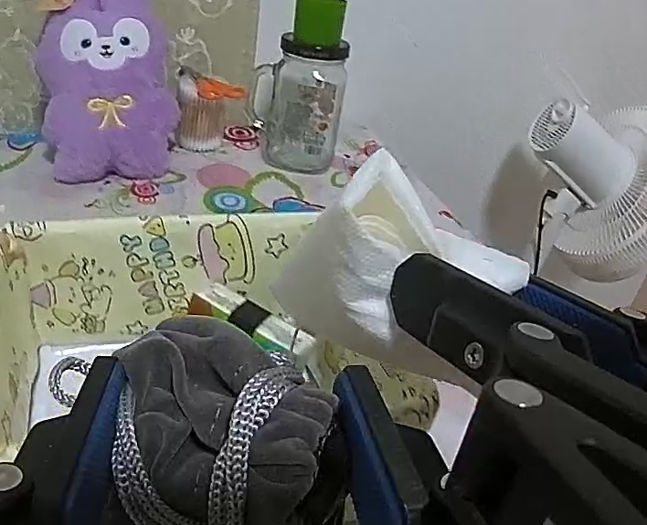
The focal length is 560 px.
Please tell me the depth of the spot at (316, 191) as seen from the camera. Reply in plain English.
The z-distance from the camera to the spot at (316, 191) is 22.4 inches.
When you look at this picture and think about how far things are from the camera, which would you say is nearer, the spot at (294, 181) or the spot at (542, 240)? Reply in plain English.
Checking the spot at (294, 181) against the spot at (542, 240), the one with less depth is the spot at (294, 181).
How far away from the viewer does the spot at (539, 194) sit? Reply in plain English.
The distance from the camera to the spot at (539, 194) is 38.6 inches.
Identify whichever of the spot at (563, 51) and the spot at (643, 91) lies farther from the camera. Reply in plain English.
In this photo, of the spot at (563, 51) and the spot at (643, 91), the more distant one is the spot at (643, 91).
What is the Euclidean distance between the spot at (438, 288) and the spot at (643, 91)? Reply in plain English.
As the crow flies, the spot at (438, 288) to the spot at (643, 91) is 42.8 inches.
Depth to the spot at (438, 288), please. Reply in plain English.
Measured from the camera, the spot at (438, 288) is 4.7 inches away.
